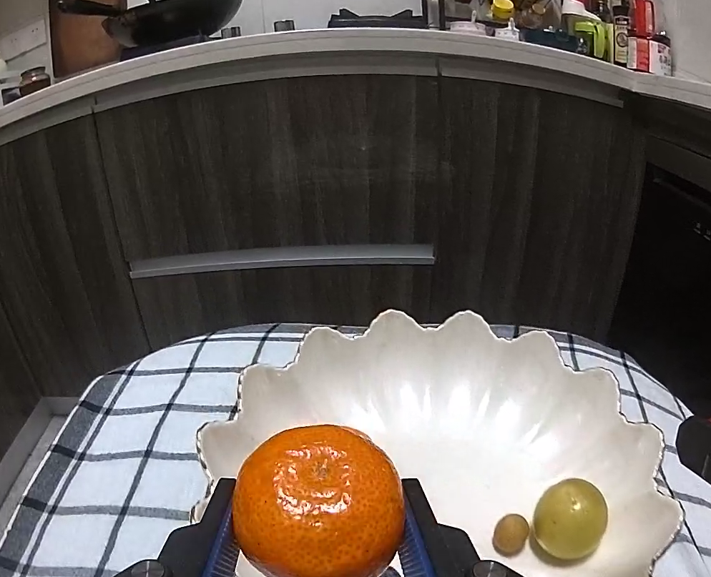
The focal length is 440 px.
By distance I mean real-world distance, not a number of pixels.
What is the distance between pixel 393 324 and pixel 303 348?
74 mm

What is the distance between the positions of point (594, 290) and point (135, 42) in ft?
3.692

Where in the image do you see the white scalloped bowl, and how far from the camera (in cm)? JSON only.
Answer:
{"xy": [466, 407], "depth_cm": 32.3}

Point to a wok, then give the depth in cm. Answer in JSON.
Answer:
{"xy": [179, 12], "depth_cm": 74.1}

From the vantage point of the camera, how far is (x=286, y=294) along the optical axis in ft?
2.720

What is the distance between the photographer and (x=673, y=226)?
0.608 meters

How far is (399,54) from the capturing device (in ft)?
2.105

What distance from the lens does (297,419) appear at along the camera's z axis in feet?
0.968

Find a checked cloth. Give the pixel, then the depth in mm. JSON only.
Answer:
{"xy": [123, 455], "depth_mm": 288}

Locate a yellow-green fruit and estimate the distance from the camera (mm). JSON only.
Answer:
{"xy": [570, 519], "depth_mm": 196}

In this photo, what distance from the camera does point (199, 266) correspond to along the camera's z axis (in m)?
0.792

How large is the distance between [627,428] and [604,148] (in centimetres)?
65.3

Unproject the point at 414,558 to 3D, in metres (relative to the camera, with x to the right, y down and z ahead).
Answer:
(0.014, 0.057, 0.081)

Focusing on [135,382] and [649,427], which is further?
[135,382]

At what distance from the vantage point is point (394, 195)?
2.469 feet

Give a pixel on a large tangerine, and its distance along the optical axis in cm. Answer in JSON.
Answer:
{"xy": [318, 508], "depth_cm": 8.4}

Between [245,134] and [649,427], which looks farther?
[245,134]

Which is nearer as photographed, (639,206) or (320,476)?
(320,476)

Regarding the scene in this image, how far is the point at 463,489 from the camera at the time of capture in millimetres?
264

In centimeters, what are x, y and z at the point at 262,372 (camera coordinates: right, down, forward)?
(-6.3, 5.6, 28.9)

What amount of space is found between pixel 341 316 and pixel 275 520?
0.773 m

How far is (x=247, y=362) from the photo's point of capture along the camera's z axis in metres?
0.398
